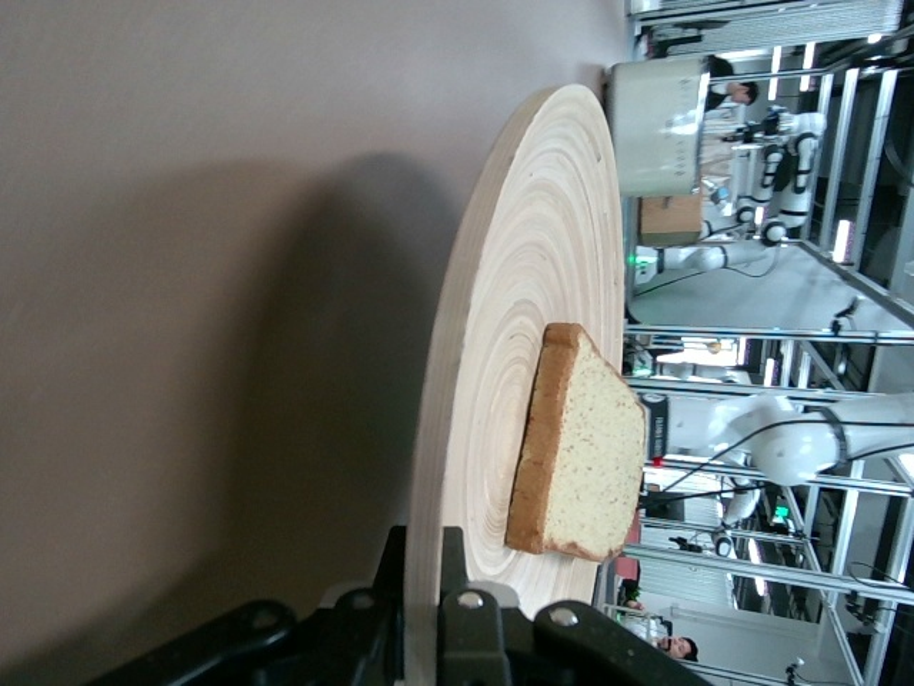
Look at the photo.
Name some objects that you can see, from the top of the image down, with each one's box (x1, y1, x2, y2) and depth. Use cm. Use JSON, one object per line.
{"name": "white container", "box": [606, 57, 710, 197], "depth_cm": 98.8}
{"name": "bread slice", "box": [506, 323, 646, 560], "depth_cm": 29.1}

